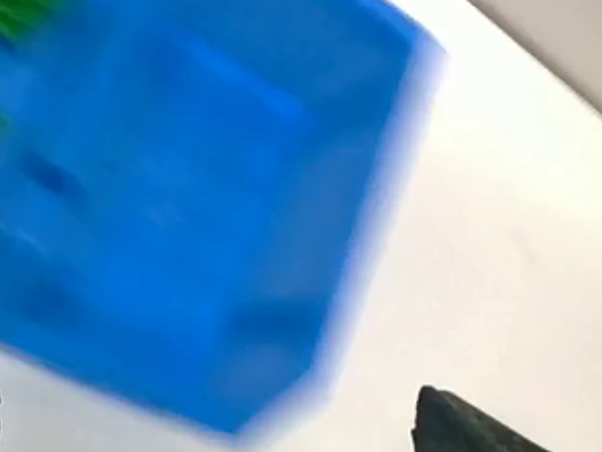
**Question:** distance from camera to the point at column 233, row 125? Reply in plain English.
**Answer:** Its depth is about 49.4 cm.

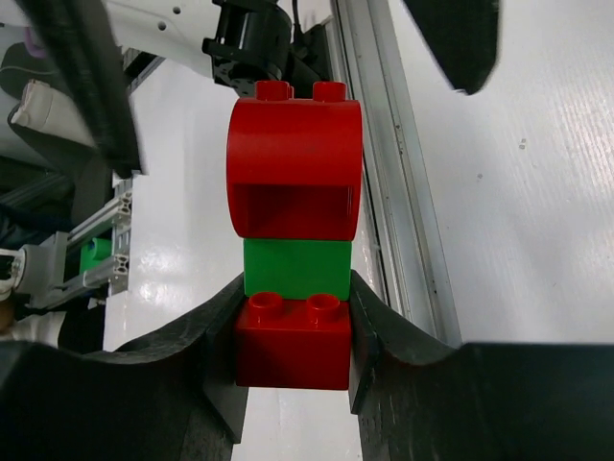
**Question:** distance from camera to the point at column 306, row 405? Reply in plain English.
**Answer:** Its depth is about 38.8 cm.

